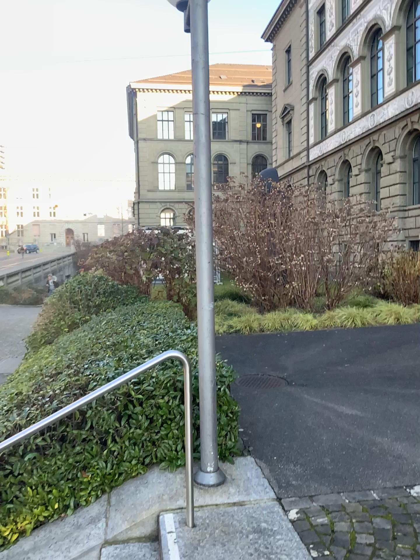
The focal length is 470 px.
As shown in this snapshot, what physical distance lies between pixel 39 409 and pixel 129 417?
30.0 inches

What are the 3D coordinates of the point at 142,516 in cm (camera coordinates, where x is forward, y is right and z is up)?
(276, -39, -143)

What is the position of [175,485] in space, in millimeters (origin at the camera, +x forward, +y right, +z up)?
(2982, -217, -1346)

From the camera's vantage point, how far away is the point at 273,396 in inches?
193

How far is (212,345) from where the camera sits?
3.05m

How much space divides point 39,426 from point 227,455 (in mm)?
1441

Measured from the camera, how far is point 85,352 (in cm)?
465

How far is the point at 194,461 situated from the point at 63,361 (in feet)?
6.48

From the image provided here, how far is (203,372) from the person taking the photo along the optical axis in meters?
3.02

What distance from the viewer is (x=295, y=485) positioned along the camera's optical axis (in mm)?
2959

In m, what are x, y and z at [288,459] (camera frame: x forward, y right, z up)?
(3.35, 0.57, -1.32)

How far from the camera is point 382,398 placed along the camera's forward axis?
184 inches

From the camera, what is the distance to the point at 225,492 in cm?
290

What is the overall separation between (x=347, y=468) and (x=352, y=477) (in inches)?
4.8

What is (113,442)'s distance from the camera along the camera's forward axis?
3.46 m

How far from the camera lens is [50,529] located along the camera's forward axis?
3.08 m
